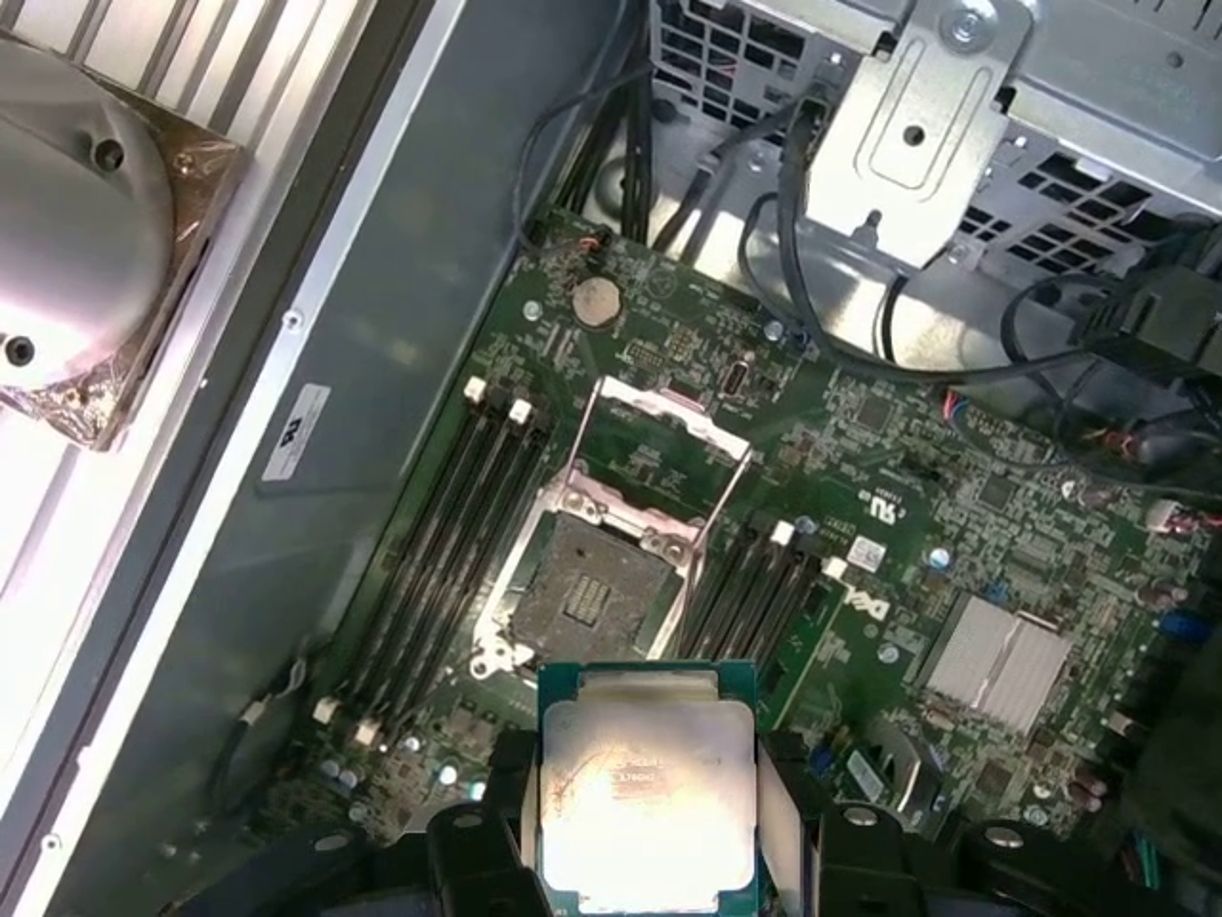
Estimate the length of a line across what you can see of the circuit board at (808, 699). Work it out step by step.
True size ≈ 30.7 cm
Edges: (396, 510), (1076, 823)
Size in pixels = √((1076 - 396)² + (823 - 510)²) = 749 px
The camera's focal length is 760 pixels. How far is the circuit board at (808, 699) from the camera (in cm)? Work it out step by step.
Depth = focal length · true size / size in pixels = 760 · 30.7 / 749 = 31.2 cm
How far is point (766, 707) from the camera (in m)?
0.307
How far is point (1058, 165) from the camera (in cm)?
23.9
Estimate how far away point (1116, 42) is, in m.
0.223
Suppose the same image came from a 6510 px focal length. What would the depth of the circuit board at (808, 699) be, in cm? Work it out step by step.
Depth = focal length · true size / size in pixels = 6510 · 30.7 / 749 = 266.8 cm
